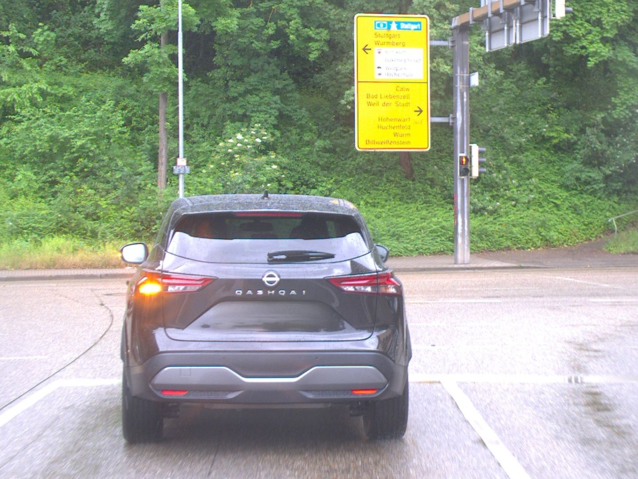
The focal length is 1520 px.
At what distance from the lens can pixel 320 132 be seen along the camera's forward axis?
1825 inches

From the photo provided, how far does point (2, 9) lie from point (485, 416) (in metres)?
42.7

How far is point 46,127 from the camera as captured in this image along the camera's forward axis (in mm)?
43908

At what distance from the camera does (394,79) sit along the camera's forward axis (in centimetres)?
3956

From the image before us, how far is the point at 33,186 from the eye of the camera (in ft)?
143

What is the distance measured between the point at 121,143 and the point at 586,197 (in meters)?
14.6

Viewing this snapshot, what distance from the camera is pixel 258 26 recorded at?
44.6 meters

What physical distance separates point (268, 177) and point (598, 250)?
9.98 metres

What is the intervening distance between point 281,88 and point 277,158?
2.51 meters

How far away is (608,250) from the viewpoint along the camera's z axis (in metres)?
44.8

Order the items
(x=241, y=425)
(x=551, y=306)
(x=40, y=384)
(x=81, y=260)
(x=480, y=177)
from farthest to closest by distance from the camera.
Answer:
(x=480, y=177) → (x=81, y=260) → (x=551, y=306) → (x=40, y=384) → (x=241, y=425)

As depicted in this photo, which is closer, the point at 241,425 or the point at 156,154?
the point at 241,425

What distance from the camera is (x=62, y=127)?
44.2m

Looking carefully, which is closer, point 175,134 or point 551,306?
point 551,306

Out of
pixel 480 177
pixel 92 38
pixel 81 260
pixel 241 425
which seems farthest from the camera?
pixel 92 38

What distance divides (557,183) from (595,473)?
39.3 meters

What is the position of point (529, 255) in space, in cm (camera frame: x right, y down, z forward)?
(607, 45, 4372)

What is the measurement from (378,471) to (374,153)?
3870 cm

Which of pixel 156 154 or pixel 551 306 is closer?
pixel 551 306

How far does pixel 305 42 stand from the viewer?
54094 mm

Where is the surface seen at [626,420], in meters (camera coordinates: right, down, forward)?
(2.30, 1.34, 11.33)

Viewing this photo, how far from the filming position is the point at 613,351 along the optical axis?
16.7 metres

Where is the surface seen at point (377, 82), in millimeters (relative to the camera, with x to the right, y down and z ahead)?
(1517, -4036, 39486)
